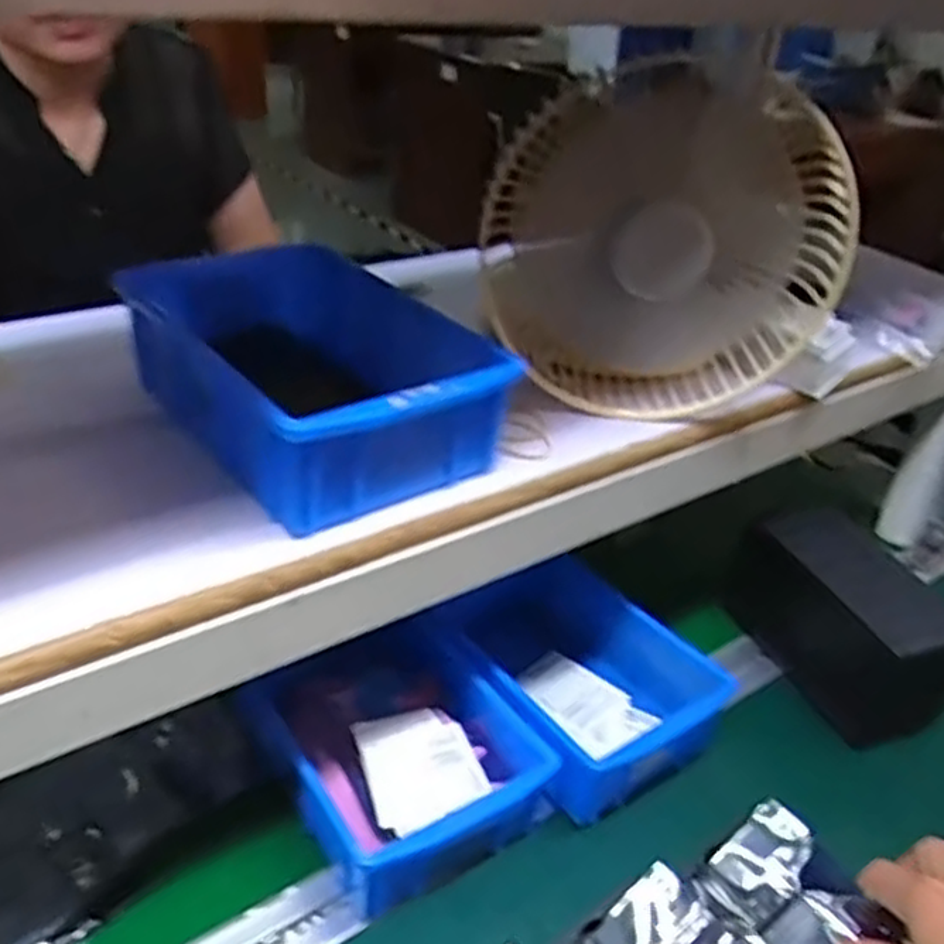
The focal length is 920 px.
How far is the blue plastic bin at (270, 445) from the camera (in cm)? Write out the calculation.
Edges: (118, 272), (473, 476)
Physical span ≈ 21.5 cm
Span in pixels = √((473 - 118)² + (476 - 272)²) = 409 px
Depth = focal length · physical span / span in pixels = 920 · 21.5 / 409 = 48.4 cm
